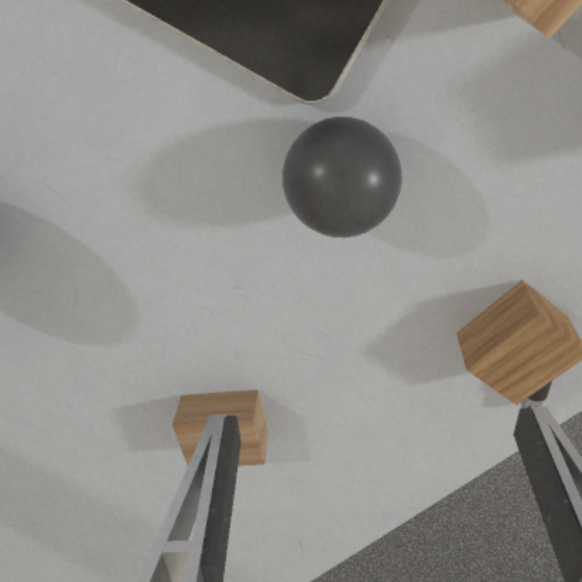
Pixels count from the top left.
**Question:** Which is nearer to the camera, would you say: pixel column 90, row 528 or pixel column 349, row 187?
**Answer:** pixel column 349, row 187

**Question:** Which is nearer to the camera, would you say: pixel column 81, row 403 or pixel column 316, row 32?
**Answer:** pixel column 316, row 32

**Question:** Which is nearer to the camera, would you say: pixel column 363, row 569 or the ball near column 342, row 177?
**Answer:** the ball near column 342, row 177

**Question:** Which is nearer to the camera, would you say: pixel column 329, row 66 or pixel column 464, row 448?
**Answer:** pixel column 329, row 66

**Question:** I'm wondering how far pixel column 90, row 528 is from the ball near column 342, row 177.
**Answer:** ~30.2 cm

